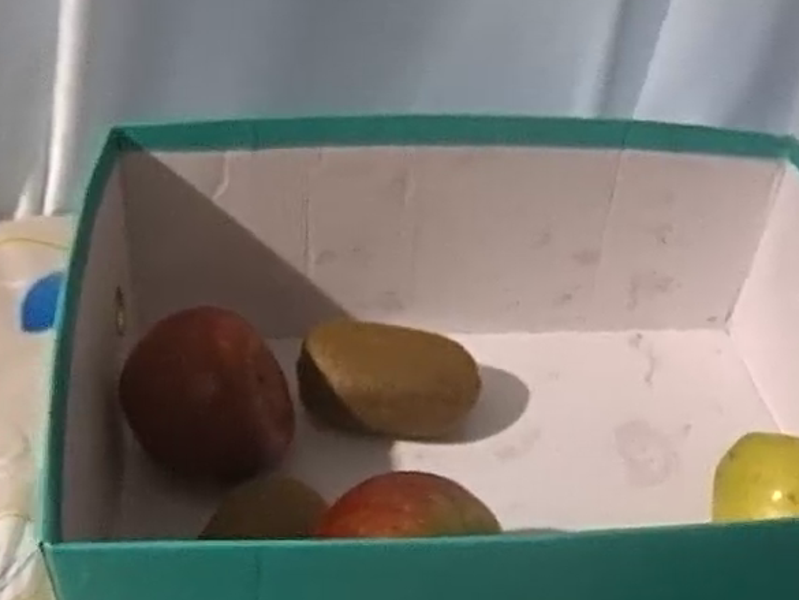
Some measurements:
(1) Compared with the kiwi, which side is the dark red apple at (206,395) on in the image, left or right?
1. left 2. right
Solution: 1
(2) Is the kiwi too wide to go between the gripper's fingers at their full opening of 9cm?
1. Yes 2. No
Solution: 2
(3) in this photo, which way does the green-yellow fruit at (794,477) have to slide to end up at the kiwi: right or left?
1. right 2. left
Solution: 2
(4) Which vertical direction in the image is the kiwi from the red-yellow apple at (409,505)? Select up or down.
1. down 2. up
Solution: 2
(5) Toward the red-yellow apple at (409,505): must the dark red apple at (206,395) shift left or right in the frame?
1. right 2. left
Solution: 1
